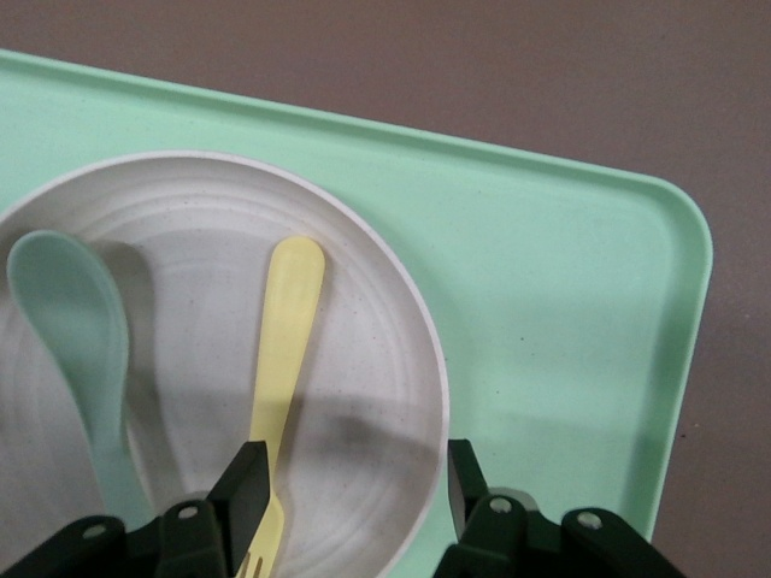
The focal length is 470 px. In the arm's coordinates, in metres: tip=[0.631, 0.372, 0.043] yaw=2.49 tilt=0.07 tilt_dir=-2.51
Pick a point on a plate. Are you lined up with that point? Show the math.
Plate: at (375, 397)
Going straight down, the gripper lands at: (360, 426)
Offset right in the image ≈ 0.007 m
Offset up in the image ≈ 0.013 m
Image right, in the arm's axes = (cos(yaw), sin(yaw)) = (cos(2.49), sin(2.49)) = (-0.795, 0.606)
Image up, in the arm's axes = (-sin(yaw), cos(yaw)) = (-0.606, -0.795)
Move = offset right × image right + offset up × image up = 0.007 × (-0.795, 0.606) + 0.013 × (-0.606, -0.795) = (-0.013, -0.006) m
Goal = tip + move = (0.631, 0.372) + (-0.013, -0.006) = (0.618, 0.366) m
Distance to move = √((-0.013)² + (-0.006)²) = 0.014 m
Lined up (within 0.02 m)? 0.014 < 0.02, so yes
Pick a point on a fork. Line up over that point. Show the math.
Fork: at (283, 360)
Going straight down, the gripper lands at: (360, 426)
Offset right in the image ≈ -0.029 m
Offset up in the image ≈ 0.032 m
Image right, in the arm's axes = (cos(yaw), sin(yaw)) = (cos(2.49), sin(2.49)) = (-0.795, 0.606)
Image up, in the arm's axes = (-sin(yaw), cos(yaw)) = (-0.606, -0.795)
Move = offset right × image right + offset up × image up = -0.029 × (-0.795, 0.606) + 0.032 × (-0.606, -0.795) = (0.004, -0.043) m
Goal = tip + move = (0.631, 0.372) + (0.004, -0.043) = (0.635, 0.329) m
Distance to move = √(0.004² + (-0.043)²) = 0.043 m
Lined up before moving (within 0.02 m)? 0.043 ≥ 0.02, so no
